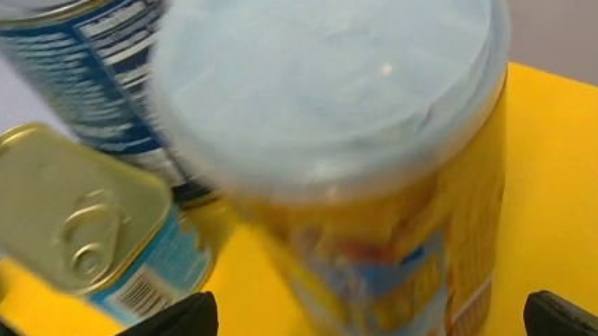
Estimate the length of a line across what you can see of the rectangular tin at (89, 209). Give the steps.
Real span ≈ 5.1 cm
Edge pixels: (45, 280), (119, 163)
Span in pixels = √((119 - 45)² + (280 - 163)²) = 138 px
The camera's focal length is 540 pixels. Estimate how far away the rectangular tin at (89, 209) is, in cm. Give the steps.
Depth = focal length × real span / span in pixels = 540 × 5.1 / 138 = 20.0 cm
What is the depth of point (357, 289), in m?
0.121
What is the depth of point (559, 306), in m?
0.127
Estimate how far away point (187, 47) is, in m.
0.098
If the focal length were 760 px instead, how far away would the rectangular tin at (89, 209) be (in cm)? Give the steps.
Depth = focal length × real span / span in pixels = 760 × 5.1 / 138 = 28.1 cm
